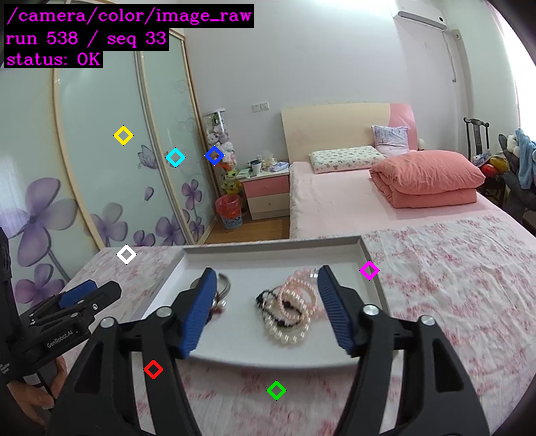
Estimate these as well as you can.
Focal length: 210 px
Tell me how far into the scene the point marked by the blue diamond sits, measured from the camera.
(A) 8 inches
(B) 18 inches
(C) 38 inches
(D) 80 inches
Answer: D
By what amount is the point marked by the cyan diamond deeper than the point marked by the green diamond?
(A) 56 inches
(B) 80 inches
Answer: A
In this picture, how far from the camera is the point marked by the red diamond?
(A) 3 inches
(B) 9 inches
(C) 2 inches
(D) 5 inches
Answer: C
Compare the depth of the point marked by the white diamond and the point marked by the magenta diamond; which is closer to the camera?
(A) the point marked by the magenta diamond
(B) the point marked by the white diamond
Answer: A
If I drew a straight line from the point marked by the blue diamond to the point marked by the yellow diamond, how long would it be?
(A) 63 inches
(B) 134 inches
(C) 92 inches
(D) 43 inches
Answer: D
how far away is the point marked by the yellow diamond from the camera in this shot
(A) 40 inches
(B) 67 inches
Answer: A
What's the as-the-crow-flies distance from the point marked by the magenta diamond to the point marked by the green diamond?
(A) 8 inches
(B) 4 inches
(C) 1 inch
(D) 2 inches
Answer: A
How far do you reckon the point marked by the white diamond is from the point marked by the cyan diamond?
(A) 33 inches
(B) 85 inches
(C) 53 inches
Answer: C
